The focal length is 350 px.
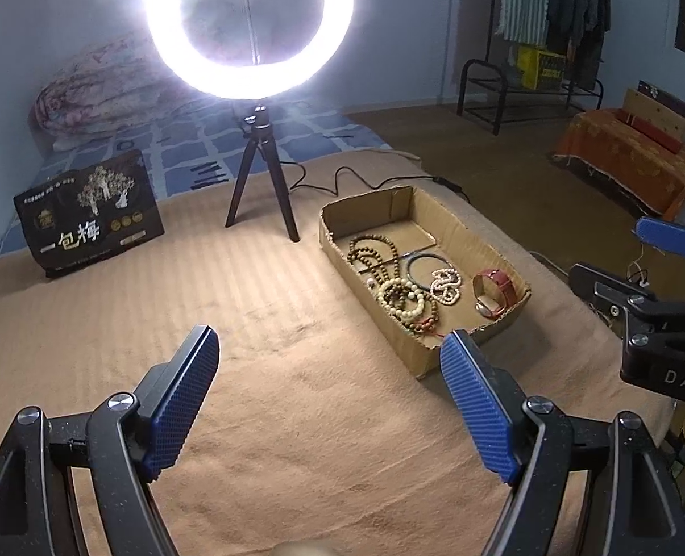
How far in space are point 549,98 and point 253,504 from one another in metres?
3.144

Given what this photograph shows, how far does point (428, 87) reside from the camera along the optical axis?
1946mm

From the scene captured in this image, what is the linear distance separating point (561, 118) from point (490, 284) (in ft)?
8.155

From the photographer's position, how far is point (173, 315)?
1.347 feet

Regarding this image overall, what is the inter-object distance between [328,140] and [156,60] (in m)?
0.652

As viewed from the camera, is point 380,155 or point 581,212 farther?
point 581,212

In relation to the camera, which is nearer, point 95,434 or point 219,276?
point 95,434

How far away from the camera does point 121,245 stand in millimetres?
480

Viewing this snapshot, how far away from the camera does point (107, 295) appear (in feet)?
1.388

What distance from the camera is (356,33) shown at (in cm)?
152.0

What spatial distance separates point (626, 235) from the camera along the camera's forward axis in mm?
1081

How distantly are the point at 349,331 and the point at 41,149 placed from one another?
1175 millimetres

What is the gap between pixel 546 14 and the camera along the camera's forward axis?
139.6cm

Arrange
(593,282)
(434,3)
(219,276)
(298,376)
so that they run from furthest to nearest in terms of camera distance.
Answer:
(434,3)
(219,276)
(298,376)
(593,282)

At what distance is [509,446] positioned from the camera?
0.233ft

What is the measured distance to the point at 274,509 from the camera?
0.259 m

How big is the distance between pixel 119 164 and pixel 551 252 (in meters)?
1.180

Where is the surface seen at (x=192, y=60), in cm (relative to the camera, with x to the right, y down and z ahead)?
(-18.5, -26.6, 34.3)

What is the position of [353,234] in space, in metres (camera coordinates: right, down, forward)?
(0.017, -0.064, 0.519)

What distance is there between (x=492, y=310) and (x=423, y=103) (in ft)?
6.578

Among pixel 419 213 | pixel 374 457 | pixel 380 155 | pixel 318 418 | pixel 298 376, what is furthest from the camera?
pixel 380 155

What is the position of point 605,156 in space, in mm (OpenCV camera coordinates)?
(1225, -515, 1207)

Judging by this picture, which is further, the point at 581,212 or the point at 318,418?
the point at 581,212
